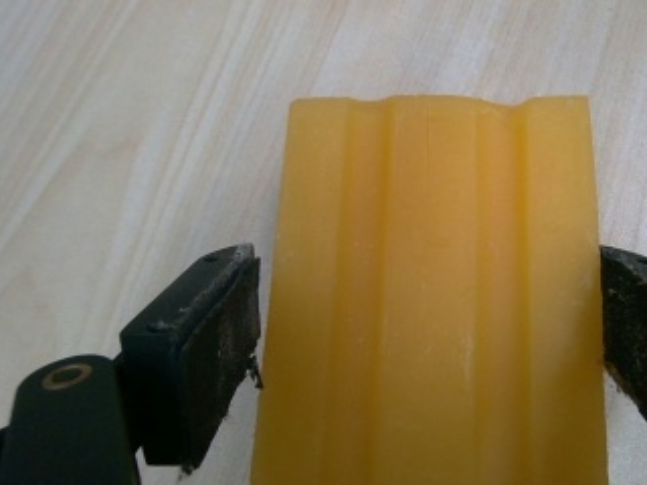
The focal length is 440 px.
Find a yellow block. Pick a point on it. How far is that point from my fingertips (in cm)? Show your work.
Where the fingertips would meet: pixel (422, 267), depth ≈ 11.2 cm
Yellow block: pixel (433, 356), depth ≈ 8.9 cm
Ahead = object depth - fingertip depth = 8.9 - 11.2 = -2.3 cm
Right of the fingertips ≈ 0.0 cm
Down from the fingertips ≈ 1.7 cm
Total distance = √(ahead² + right² + down²) = √((-2.3)² + 0.0² + 1.7²) = 2.9 cm
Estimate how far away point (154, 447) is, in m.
0.067
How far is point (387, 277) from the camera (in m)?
0.094
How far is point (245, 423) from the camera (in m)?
0.121
